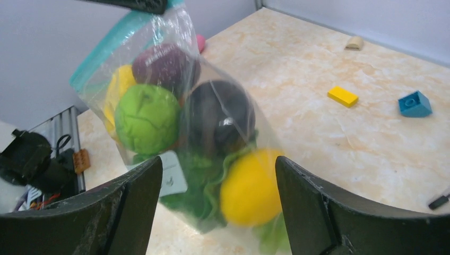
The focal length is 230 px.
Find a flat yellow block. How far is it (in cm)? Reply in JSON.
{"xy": [342, 96], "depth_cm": 43.0}
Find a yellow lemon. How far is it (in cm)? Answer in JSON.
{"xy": [249, 188], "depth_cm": 19.4}
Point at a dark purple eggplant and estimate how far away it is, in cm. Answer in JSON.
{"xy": [220, 117], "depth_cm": 18.9}
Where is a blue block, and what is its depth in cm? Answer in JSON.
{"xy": [414, 103], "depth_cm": 36.7}
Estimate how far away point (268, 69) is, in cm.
56.3
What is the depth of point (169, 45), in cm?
17.1
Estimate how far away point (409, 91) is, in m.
0.410
